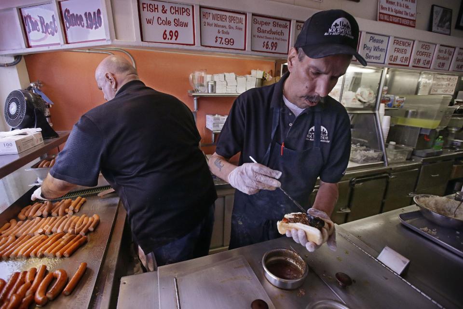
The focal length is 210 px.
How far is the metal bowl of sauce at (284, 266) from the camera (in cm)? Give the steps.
Edges: (262, 269), (308, 269)
Actual size ≈ 23.0 cm
Apparent size = 308 - 262 = 46 px
Depth = focal length · actual size / apparent size = 210 · 23.0 / 46 = 105.0 cm
